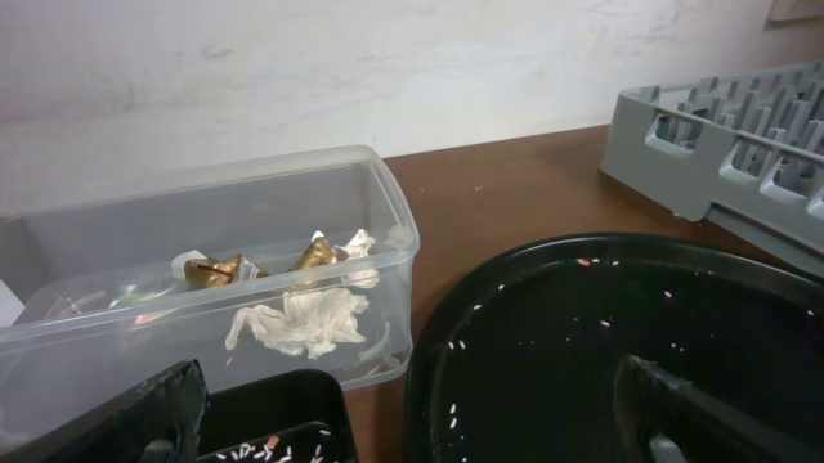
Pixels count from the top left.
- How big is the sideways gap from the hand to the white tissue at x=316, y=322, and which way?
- It comes to 62 mm left.
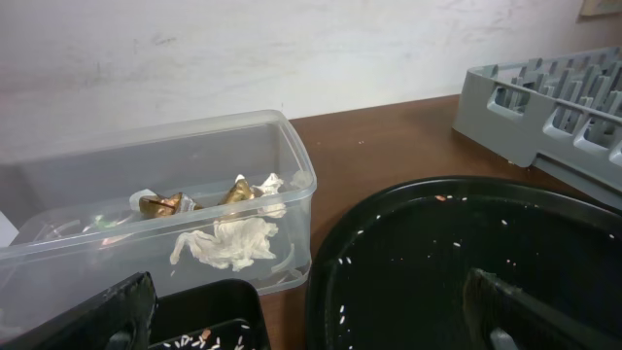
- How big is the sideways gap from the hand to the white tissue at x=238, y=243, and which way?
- It comes to 62 mm left.
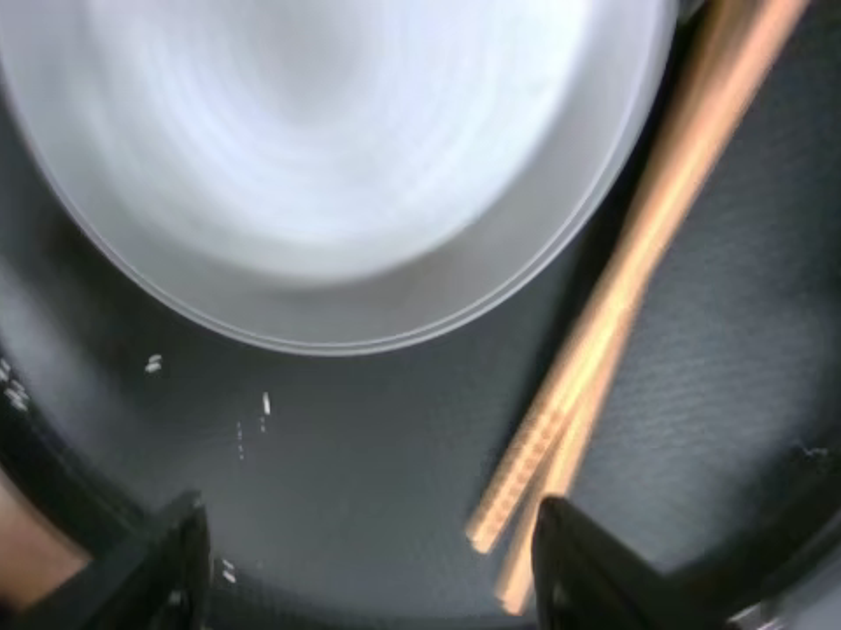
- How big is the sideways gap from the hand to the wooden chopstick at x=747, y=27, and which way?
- It comes to 94 mm right.
